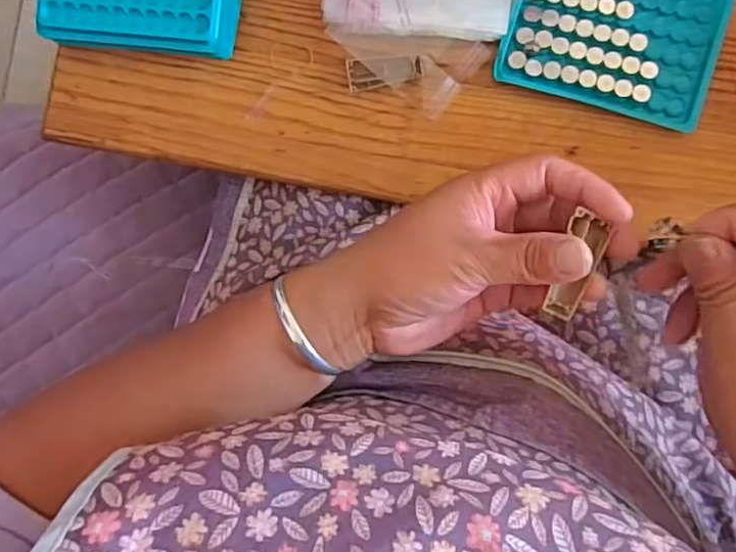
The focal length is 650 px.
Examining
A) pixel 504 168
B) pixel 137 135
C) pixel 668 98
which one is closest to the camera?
pixel 504 168

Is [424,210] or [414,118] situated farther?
[414,118]

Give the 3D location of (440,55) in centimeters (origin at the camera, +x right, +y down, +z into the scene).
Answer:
(4.8, -14.6, 41.5)

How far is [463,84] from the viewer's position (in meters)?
0.417

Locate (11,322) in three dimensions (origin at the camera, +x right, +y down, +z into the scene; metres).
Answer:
(-0.301, 0.038, 0.553)

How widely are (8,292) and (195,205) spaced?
0.173m

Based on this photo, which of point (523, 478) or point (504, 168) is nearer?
point (523, 478)

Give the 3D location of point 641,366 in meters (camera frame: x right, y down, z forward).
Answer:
(0.178, 0.058, 0.427)

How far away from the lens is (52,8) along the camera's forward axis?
422 mm

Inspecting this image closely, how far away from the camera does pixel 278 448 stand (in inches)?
9.60

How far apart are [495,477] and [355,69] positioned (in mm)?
283

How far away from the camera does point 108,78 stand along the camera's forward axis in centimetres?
44.8

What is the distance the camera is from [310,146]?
436 millimetres

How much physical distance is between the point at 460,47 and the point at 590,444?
252 millimetres

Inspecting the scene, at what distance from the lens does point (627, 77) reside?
401mm

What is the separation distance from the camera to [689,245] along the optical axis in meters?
0.283

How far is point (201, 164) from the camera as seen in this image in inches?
17.39

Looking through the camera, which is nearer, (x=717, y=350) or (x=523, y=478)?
(x=523, y=478)

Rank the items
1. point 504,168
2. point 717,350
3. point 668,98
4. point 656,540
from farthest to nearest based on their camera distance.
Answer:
1. point 668,98
2. point 504,168
3. point 717,350
4. point 656,540

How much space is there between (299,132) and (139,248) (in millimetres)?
197

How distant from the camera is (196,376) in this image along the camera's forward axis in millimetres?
321

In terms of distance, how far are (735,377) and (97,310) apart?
467mm

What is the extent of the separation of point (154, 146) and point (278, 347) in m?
0.201
